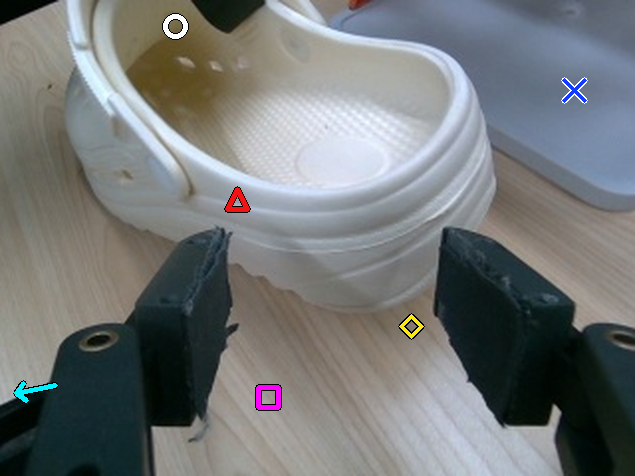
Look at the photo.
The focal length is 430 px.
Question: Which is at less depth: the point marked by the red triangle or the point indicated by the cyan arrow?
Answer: point marked by the red triangle

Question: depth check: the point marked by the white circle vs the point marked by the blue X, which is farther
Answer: point marked by the blue X

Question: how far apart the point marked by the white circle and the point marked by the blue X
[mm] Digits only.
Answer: 225

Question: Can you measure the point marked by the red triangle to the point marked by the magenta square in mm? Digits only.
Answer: 91

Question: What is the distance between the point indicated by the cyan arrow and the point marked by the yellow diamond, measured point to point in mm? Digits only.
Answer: 188

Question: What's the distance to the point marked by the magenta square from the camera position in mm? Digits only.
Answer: 186

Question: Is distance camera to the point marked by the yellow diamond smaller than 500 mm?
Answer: Yes.

